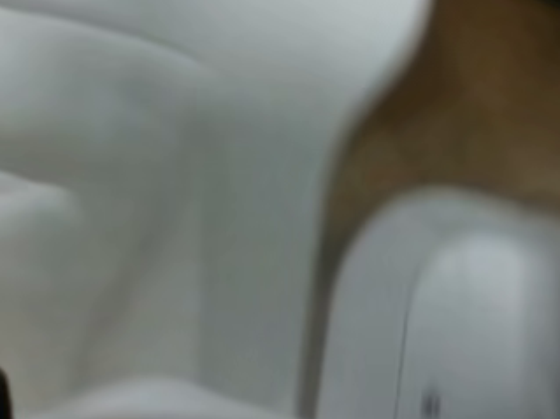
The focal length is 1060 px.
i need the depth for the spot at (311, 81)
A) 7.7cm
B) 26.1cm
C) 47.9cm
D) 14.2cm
B)
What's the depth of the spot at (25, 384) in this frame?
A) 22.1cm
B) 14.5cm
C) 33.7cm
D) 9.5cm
A)
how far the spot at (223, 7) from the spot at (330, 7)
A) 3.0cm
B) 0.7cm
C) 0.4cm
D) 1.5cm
A)
